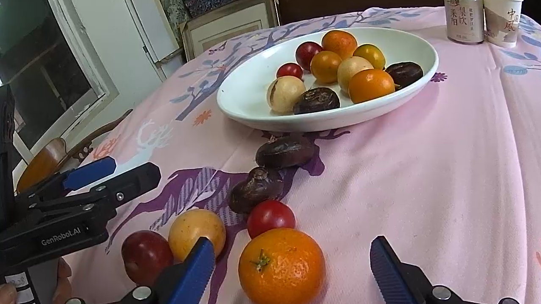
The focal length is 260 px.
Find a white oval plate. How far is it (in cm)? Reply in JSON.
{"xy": [240, 97], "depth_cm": 30.3}
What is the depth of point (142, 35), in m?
1.151
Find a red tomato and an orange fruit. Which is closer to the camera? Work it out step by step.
Red tomato: at (271, 213), depth ≈ 15.5 cm
Orange fruit: at (281, 269), depth ≈ 11.3 cm
Compare the depths: 11.3 < 15.5
Closer to the camera: orange fruit
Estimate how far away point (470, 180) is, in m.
0.151
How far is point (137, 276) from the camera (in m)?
0.147
